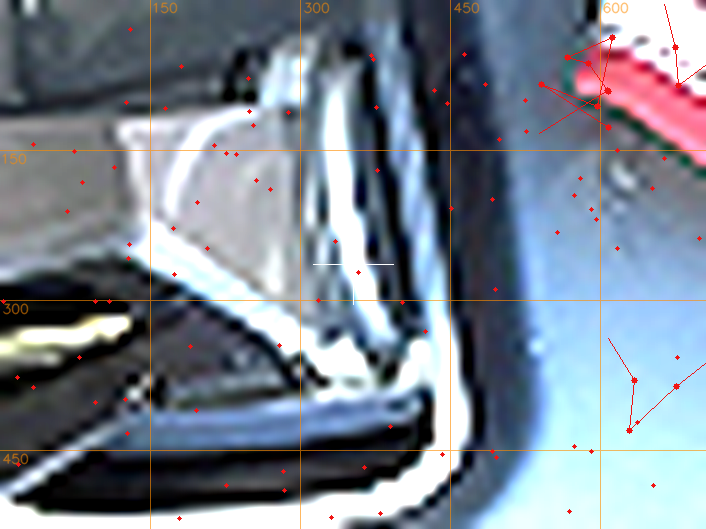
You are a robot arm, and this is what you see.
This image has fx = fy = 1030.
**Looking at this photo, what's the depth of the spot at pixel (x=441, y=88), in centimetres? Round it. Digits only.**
39

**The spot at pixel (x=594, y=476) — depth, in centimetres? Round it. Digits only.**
38

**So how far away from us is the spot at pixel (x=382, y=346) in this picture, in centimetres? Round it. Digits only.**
35

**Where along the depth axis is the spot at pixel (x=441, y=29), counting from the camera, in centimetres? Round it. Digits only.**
39

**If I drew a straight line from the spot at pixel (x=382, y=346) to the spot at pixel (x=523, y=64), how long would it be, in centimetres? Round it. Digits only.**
12

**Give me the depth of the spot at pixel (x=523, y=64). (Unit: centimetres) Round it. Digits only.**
38

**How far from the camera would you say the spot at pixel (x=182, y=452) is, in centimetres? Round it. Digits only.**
42

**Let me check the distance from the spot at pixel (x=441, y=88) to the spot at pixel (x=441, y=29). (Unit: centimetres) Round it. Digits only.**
2

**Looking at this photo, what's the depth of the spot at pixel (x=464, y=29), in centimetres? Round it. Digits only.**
38

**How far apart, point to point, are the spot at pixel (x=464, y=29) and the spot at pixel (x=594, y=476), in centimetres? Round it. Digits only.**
17

